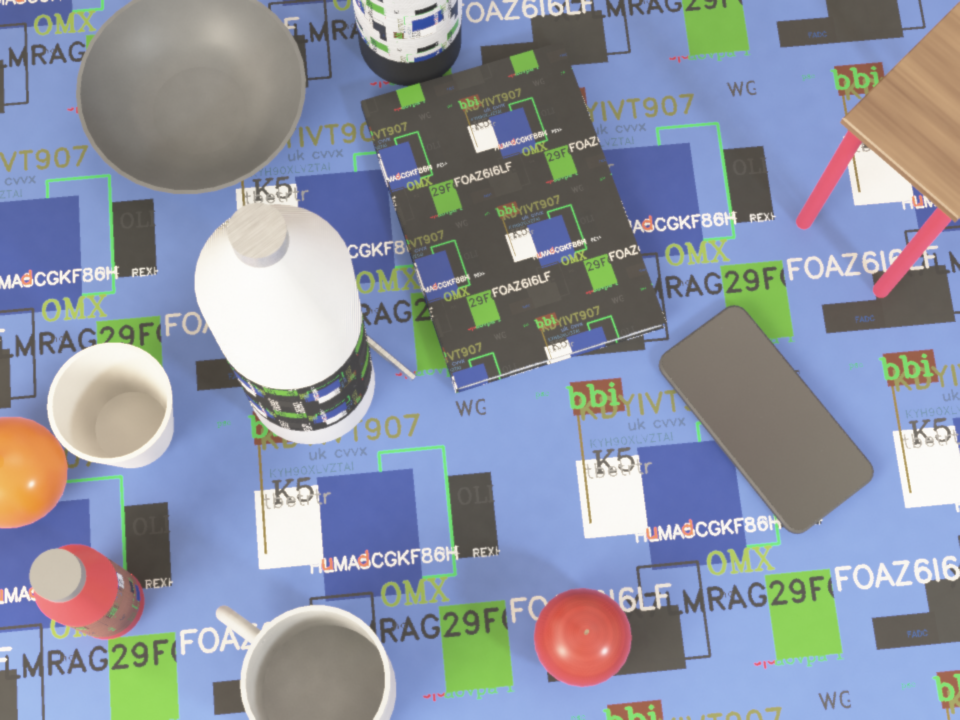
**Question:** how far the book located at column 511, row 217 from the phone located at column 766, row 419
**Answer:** Looks like 227 mm.

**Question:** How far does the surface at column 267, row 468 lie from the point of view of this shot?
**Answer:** I'd estimate 1098 mm.

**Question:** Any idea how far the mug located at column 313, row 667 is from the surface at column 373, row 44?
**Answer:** I'd say 432 mm.

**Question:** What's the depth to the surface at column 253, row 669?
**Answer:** 998 mm.

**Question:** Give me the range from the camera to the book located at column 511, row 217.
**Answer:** It's 1133 mm away.

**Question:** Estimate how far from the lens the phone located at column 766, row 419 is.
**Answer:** Depth: 1103 mm.

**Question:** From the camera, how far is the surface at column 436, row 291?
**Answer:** 1118 mm or so.

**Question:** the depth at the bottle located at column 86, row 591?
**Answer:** The camera is 952 mm from the bottle located at column 86, row 591.

